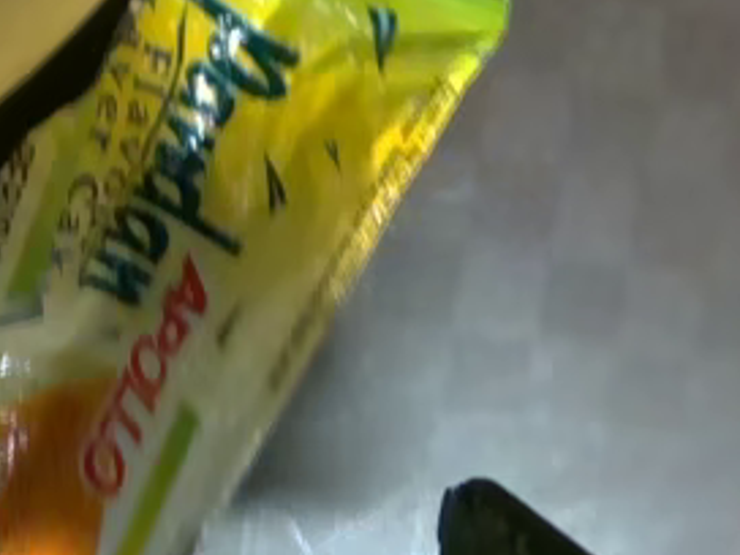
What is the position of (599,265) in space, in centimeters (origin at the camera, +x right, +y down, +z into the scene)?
(3.3, -0.2, 13.9)

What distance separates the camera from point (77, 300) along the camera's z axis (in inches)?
4.10

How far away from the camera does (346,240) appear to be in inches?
4.38

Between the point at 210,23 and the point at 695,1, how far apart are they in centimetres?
7.4

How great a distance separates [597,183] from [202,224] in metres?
0.06

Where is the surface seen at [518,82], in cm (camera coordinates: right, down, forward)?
(2.1, -2.8, 13.2)

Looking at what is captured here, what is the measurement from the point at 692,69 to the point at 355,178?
5.9cm

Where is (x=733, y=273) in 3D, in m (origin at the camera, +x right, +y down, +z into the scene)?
(0.054, -0.001, 0.145)

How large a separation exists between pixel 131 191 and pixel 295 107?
23 mm

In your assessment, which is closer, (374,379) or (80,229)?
(80,229)

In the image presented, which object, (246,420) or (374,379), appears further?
(374,379)

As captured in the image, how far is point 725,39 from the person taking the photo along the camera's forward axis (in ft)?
0.46

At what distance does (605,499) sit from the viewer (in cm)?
14.5

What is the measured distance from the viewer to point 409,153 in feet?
0.37

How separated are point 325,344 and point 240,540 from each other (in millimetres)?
31

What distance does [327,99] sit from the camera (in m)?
0.11

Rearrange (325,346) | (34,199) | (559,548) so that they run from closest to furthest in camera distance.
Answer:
1. (559,548)
2. (34,199)
3. (325,346)

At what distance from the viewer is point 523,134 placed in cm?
13.3

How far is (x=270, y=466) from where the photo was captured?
0.13 meters

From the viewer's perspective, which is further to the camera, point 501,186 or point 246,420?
point 501,186

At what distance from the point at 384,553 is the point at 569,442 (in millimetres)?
32

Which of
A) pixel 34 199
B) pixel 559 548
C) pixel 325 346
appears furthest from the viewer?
pixel 325 346

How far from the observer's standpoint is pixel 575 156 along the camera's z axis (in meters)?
0.14
